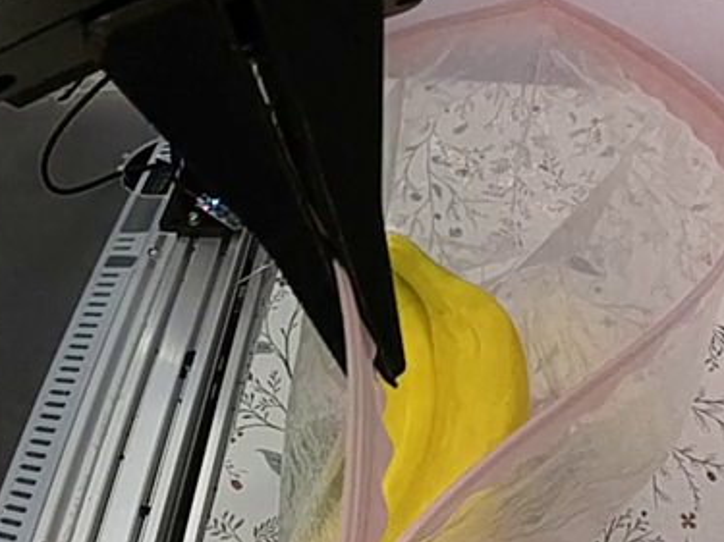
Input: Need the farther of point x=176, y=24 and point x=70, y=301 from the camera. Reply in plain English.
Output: The farther one is point x=70, y=301.
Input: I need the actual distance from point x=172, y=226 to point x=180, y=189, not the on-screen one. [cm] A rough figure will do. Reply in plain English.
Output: Approximately 5 cm.
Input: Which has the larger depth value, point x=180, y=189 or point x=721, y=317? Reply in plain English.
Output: I'd go with point x=180, y=189.
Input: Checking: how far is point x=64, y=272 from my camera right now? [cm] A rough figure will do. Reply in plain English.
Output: Close to 55 cm.
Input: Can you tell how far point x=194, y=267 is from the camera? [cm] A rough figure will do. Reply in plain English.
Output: Depth: 55 cm.
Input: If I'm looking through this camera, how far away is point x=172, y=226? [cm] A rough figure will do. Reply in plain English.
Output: Depth: 57 cm.
